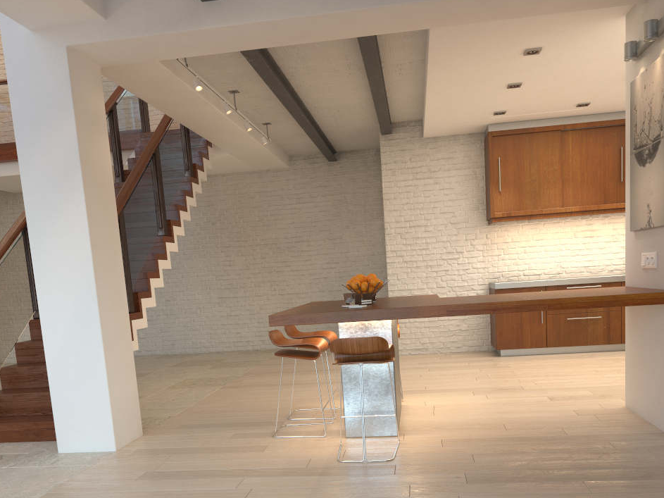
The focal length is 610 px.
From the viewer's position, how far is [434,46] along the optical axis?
198 inches

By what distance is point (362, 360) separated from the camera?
147 inches

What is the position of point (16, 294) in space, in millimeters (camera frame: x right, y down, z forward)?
(-2849, 417, 5600)

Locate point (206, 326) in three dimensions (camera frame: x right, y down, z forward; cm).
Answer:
(-209, 129, 1022)

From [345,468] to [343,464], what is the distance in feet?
0.28

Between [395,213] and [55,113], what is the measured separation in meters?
4.80

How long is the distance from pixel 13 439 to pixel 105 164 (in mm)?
2278

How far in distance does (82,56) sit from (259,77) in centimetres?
200

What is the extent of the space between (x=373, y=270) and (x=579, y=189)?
11.1 feet

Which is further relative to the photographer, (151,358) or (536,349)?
(151,358)

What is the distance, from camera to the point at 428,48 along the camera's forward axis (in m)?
5.07

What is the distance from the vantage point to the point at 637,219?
169 inches

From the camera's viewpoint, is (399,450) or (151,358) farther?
(151,358)

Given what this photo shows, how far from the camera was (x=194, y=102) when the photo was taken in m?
6.24

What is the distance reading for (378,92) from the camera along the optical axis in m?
6.46

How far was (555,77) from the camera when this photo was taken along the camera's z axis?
6.05m

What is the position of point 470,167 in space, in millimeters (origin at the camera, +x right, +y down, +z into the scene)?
(1784, -1014, 8200)

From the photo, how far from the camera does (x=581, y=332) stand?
7359 mm

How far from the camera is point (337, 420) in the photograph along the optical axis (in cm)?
473

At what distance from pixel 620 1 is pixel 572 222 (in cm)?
415

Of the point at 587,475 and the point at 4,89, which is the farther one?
the point at 4,89

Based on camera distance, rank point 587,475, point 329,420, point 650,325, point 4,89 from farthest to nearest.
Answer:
point 4,89 → point 329,420 → point 650,325 → point 587,475

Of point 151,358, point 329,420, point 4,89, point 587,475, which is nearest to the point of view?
point 587,475
